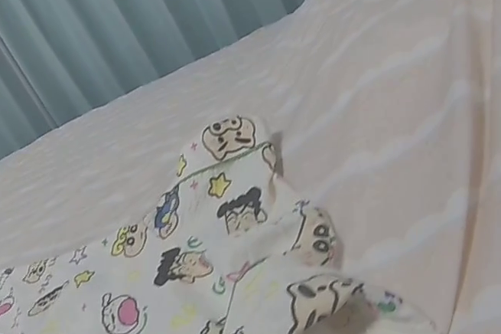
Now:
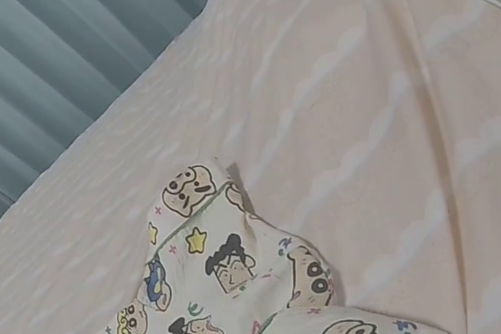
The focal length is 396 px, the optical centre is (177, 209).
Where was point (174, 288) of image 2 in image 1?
[182, 220]
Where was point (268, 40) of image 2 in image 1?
[351, 30]
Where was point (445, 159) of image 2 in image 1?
[480, 167]
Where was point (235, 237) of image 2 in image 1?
[256, 191]
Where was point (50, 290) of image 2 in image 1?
[63, 203]
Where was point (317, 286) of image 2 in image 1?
[319, 245]
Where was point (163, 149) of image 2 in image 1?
[217, 111]
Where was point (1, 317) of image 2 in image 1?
[8, 217]
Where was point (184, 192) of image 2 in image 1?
[224, 137]
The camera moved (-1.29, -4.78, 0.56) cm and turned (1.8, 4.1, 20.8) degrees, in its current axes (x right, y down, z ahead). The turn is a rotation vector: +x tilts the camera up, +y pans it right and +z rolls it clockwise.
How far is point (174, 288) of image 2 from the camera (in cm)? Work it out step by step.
Same point in image 1: (182, 220)
Lens distortion: small
Without the rotation = (182, 220) rotated by (-1.8, -4.1, -20.8) degrees = (160, 235)
Disparity in y = 235 - 288 = -53 px
Pixels from centre = 235 - 209 = 26 px
Depth = (focal length * move down - pixels from centre * move ahead) / disparity = (396 * (-4.78) - 26 * 0.56) / (-53) = (-1892.88 - 14.56) / (-53) = -1907.44 / (-53) = 36.0 cm
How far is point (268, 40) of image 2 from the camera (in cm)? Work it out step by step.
Same point in image 1: (351, 30)
Lens distortion: too large to triangulate
Depth ≈ 37.7 cm
